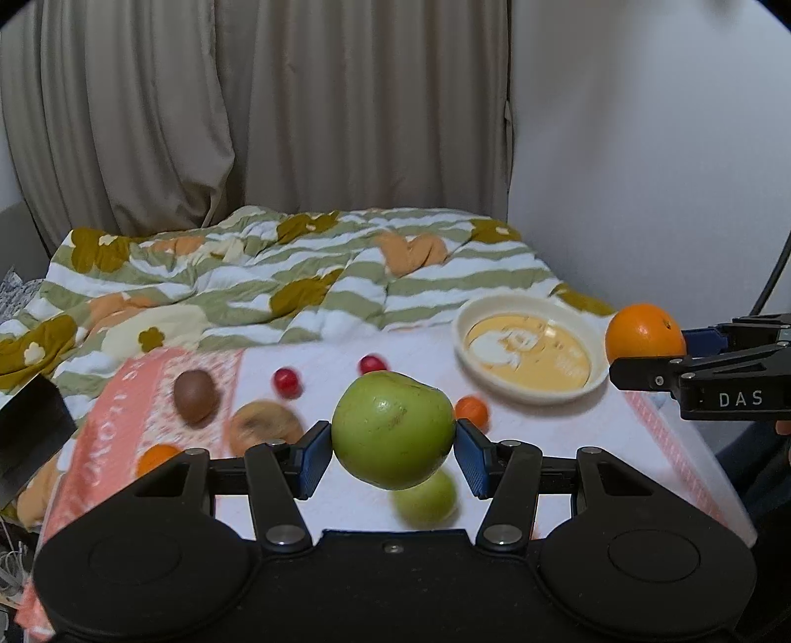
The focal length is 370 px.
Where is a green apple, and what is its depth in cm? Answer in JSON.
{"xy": [393, 436], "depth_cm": 13.1}
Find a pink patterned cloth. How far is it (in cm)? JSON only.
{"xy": [114, 411], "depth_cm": 34.1}
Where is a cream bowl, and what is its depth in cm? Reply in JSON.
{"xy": [532, 357], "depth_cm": 43.5}
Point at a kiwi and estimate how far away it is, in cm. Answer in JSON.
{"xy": [194, 394], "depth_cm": 34.4}
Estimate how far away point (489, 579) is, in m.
0.050
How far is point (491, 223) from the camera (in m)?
1.258
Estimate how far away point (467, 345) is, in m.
0.448
